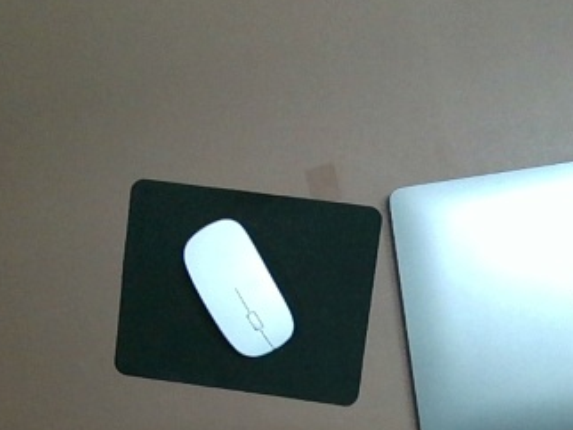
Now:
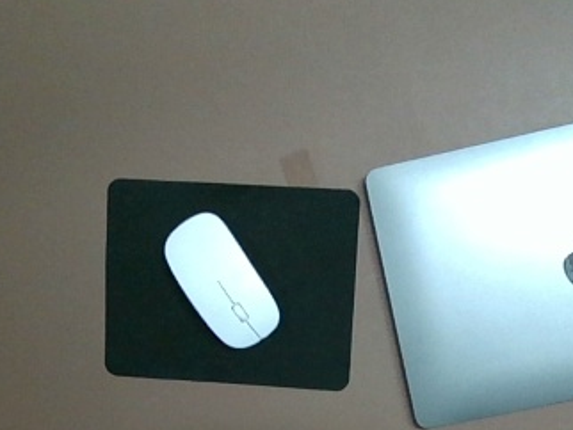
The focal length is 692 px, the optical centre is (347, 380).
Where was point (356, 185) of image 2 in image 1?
[380, 203]
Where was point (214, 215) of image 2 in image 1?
[236, 223]
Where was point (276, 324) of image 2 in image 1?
[290, 335]
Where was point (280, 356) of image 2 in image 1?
[291, 367]
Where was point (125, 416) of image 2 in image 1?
[131, 416]
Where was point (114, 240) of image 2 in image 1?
[134, 240]
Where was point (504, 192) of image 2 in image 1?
[526, 220]
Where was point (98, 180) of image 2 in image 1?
[121, 179]
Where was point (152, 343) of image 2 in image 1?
[163, 345]
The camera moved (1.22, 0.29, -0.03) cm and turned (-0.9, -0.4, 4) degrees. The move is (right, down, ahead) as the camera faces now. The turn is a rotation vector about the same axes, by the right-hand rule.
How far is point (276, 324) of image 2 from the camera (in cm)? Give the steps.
In image 1: (290, 335)
Lens distortion: small
Corrected for the turn = (290, 335) rotated by (0.9, 0.4, -4) degrees = (291, 328)
Disparity in x = 291 − 276 = 15 px
Pixels from centre = 291 − 347 = -56 px
Depth = (focal length × move right − pixels from centre × move ahead) / disparity = (692 × 1.22 − (-56) × (-0.03)) / 15 = (844.24 − 1.68) / 15 = 842.56 / 15 = 56.2 cm
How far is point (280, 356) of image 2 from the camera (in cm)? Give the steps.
In image 1: (291, 367)
Lens distortion: small
Corrected for the turn = (291, 367) rotated by (0.9, 0.4, -4) degrees = (295, 360)
Disparity in x = 295 − 280 = 15 px
Pixels from centre = 295 − 347 = -52 px
Depth = (focal length × move right − pixels from centre × move ahead) / disparity = (692 × 1.22 − (-52) × (-0.03)) / 15 = (844.24 − 1.56) / 15 = 842.68 / 15 = 56.2 cm
